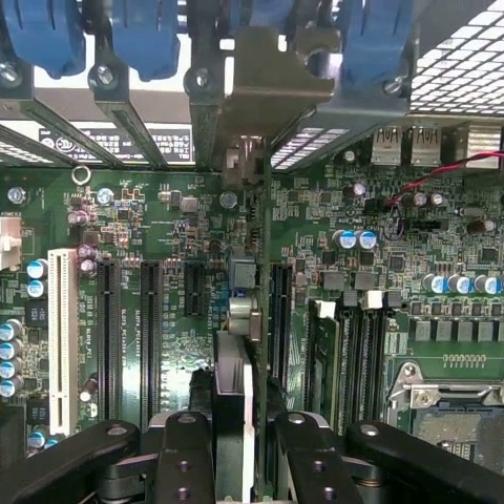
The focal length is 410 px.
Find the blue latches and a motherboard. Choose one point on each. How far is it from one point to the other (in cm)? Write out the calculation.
Blue latches: pixel (143, 36), depth: about 7.5 cm
Motherboard: pixel (150, 210), depth: about 19.8 cm
Gap in the image plane: about 2.4 cm
Depth gap = 19.8 - 7.5 = 12.3 cm
Distance = sqrt(gap in the image plane^2 + depth gap^2) = sqrt(2.4^2 + 12.3^2) = 12.5 cm
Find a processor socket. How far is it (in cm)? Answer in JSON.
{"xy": [454, 403], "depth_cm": 20.6}
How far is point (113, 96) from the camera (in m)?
0.089
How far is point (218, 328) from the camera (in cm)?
20.2
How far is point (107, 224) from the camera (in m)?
0.198
